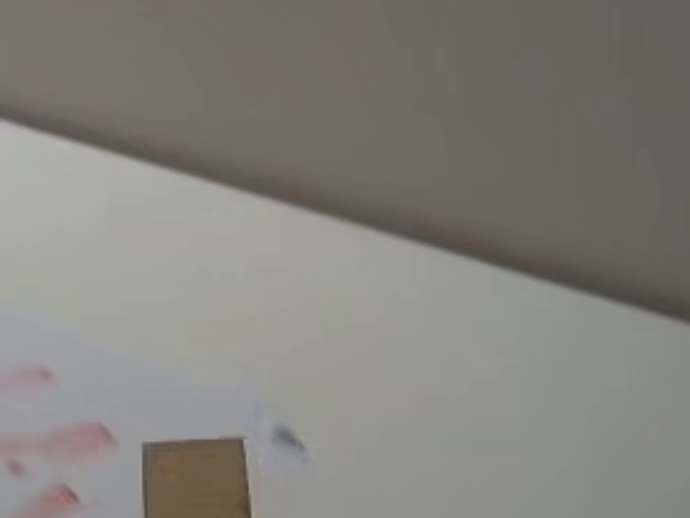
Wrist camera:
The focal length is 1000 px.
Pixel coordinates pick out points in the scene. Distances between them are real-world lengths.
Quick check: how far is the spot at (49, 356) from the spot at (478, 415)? about 15 centimeters
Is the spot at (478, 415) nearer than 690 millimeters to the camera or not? yep
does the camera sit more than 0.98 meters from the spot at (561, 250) nope
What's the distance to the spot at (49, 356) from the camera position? about 33 centimeters
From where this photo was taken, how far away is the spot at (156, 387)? about 33 centimeters
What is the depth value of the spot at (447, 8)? about 40 centimeters
